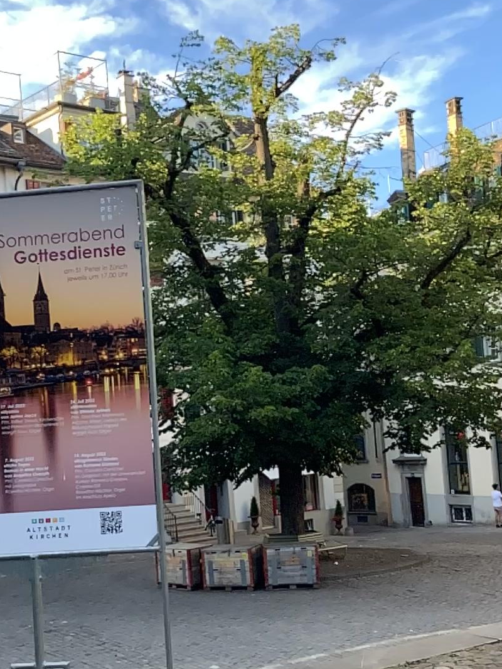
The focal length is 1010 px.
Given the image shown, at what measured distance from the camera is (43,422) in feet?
11.8

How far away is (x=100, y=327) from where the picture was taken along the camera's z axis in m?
3.61

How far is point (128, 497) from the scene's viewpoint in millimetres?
3545

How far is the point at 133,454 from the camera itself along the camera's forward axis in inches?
141

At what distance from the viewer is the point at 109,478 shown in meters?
3.58
